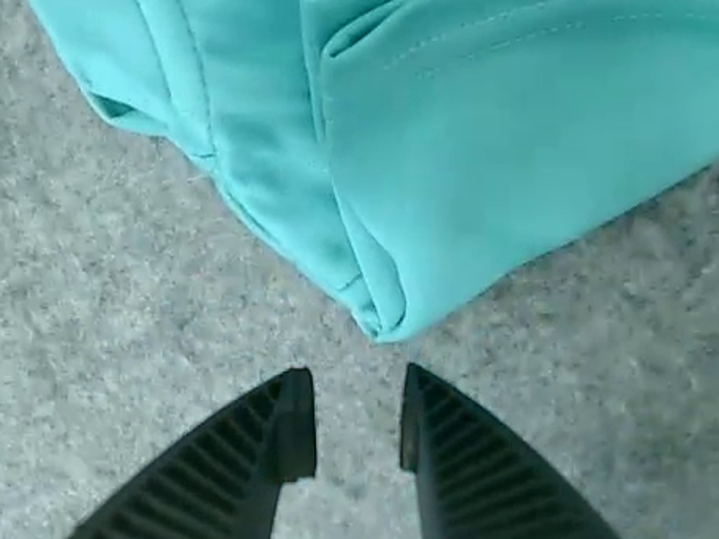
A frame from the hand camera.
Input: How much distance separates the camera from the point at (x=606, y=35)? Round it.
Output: About 16 cm.
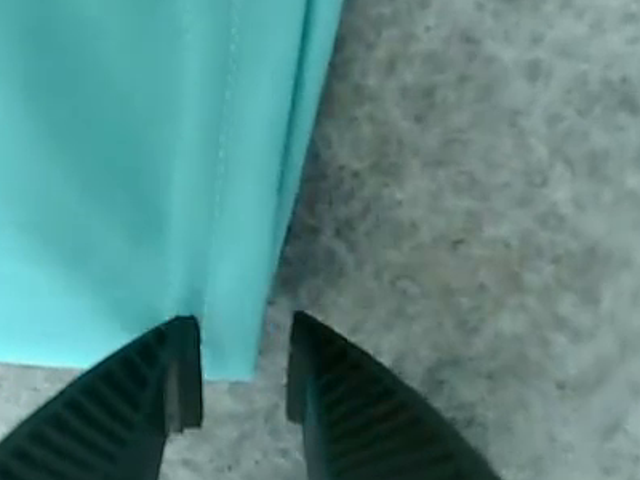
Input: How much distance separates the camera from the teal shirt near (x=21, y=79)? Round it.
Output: About 11 cm.
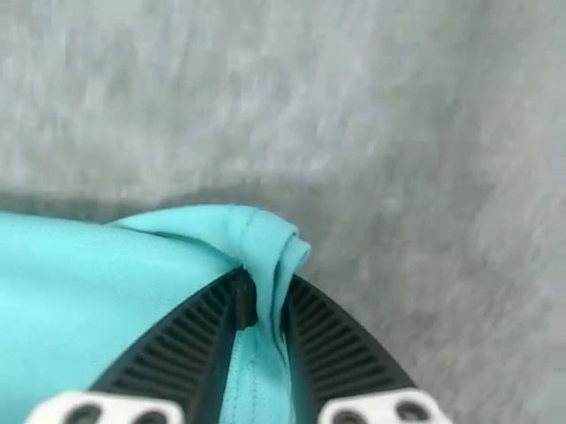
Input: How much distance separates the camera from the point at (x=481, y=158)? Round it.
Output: About 14 cm.
